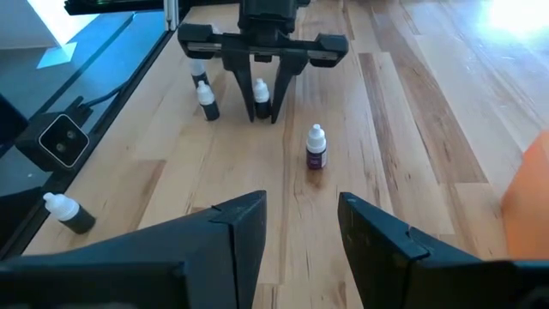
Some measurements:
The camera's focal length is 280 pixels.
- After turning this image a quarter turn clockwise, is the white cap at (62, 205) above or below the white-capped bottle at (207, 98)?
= above
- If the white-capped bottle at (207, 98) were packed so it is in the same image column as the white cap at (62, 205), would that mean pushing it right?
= no
